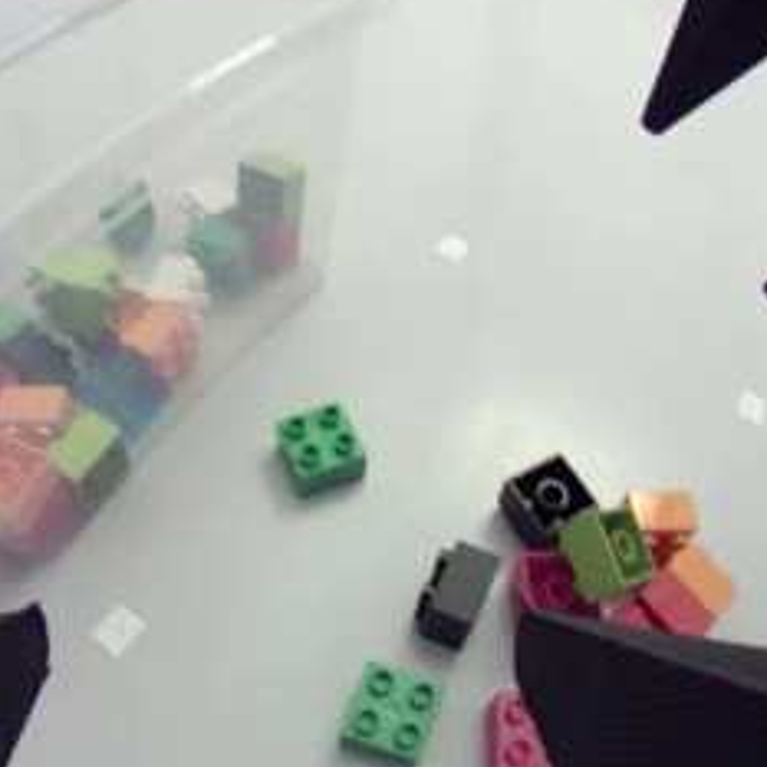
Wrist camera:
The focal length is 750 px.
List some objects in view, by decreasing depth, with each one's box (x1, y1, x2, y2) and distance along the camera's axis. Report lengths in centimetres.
green toy brick: [277, 402, 369, 497], 32.4 cm
black toy brick: [500, 454, 596, 550], 30.5 cm
green toy brick: [237, 151, 306, 224], 30.4 cm
green toy brick: [46, 408, 132, 510], 30.1 cm
orange toy brick: [122, 300, 198, 382], 30.0 cm
green toy brick: [188, 214, 257, 293], 29.9 cm
blue toy brick: [76, 346, 168, 438], 29.4 cm
red toy brick: [510, 550, 599, 616], 28.9 cm
orange toy brick: [625, 490, 698, 563], 28.1 cm
black toy brick: [415, 540, 500, 648], 26.7 cm
orange toy brick: [639, 543, 737, 635], 26.2 cm
green toy brick: [556, 507, 658, 602], 25.9 cm
green toy brick: [339, 662, 444, 767], 25.8 cm
green toy brick: [99, 181, 155, 253], 23.3 cm

